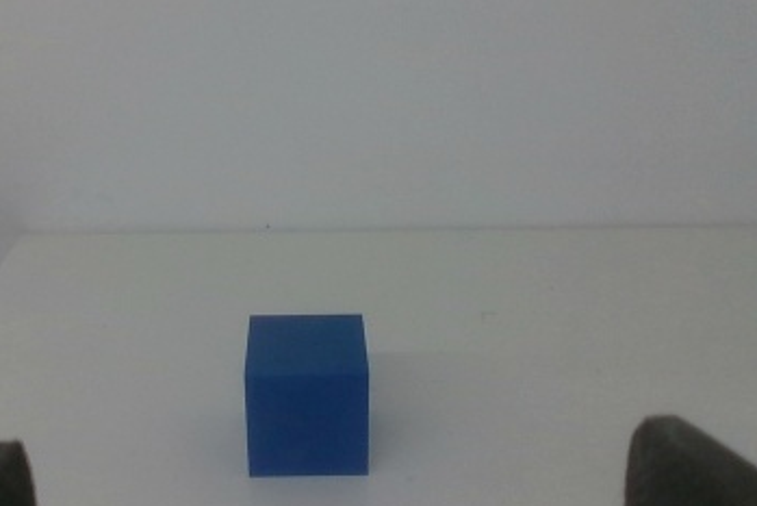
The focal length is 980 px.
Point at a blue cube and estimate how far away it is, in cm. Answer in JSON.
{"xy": [304, 348], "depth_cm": 41.7}
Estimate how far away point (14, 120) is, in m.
0.63
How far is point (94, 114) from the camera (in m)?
0.62
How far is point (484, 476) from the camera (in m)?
0.42
